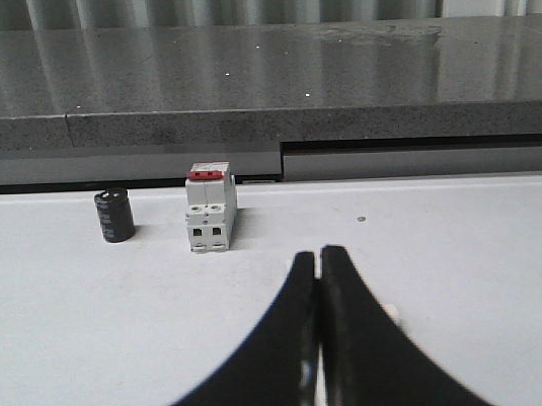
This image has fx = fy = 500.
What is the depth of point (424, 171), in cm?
60.0
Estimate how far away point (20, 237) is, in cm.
50.3
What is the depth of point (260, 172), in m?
0.59
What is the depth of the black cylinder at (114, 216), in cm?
48.1
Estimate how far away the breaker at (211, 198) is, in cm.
47.1
